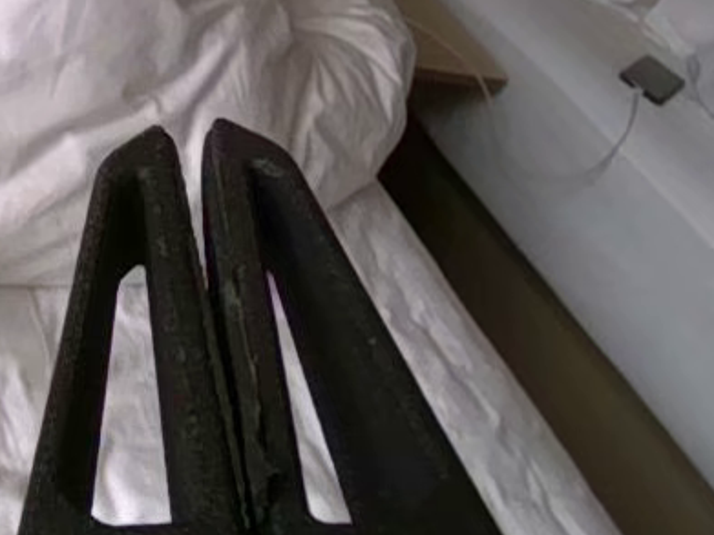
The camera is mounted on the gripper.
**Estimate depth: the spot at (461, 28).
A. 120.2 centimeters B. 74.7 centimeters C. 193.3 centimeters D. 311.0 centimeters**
C

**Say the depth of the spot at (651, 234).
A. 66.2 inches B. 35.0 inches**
A

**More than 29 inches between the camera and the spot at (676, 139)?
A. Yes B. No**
A

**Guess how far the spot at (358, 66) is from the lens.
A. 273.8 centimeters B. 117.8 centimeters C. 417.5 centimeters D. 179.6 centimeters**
B

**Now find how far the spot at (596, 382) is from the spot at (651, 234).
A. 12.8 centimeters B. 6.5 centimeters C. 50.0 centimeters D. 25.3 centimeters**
D

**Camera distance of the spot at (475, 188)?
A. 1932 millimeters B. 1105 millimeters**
A

